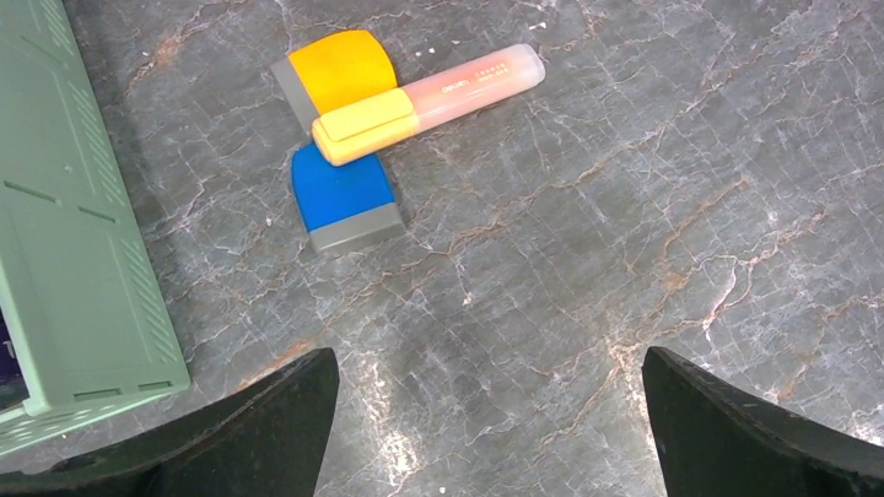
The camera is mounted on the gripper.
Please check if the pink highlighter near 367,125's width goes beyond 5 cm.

no

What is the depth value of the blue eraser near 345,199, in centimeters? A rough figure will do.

approximately 24 cm

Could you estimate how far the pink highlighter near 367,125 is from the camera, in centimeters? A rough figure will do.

approximately 24 cm

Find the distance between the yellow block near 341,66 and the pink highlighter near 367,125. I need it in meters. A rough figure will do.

approximately 0.04 m

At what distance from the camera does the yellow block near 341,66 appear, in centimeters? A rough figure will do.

approximately 25 cm

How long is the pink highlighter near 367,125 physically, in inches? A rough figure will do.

approximately 5 in

